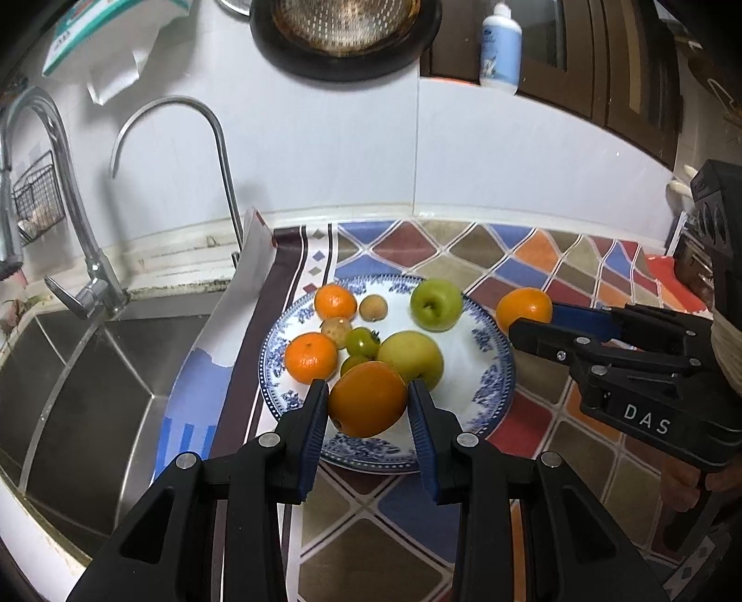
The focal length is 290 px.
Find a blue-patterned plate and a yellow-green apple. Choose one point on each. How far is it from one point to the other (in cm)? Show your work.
Blue-patterned plate: at (496, 370), depth ~ 21.7 cm
Yellow-green apple: at (411, 355), depth ~ 19.2 cm
Offset across the image ~ 8.0 cm
Depth offset = 21.7 - 19.2 = 2.5 cm
Straight-line distance = sqrt(offset across the image**2 + depth offset**2) = sqrt(8.0**2 + 2.5**2) = 8.4 cm
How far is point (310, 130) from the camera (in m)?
0.304
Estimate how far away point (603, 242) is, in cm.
38.6
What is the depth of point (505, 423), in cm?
19.1
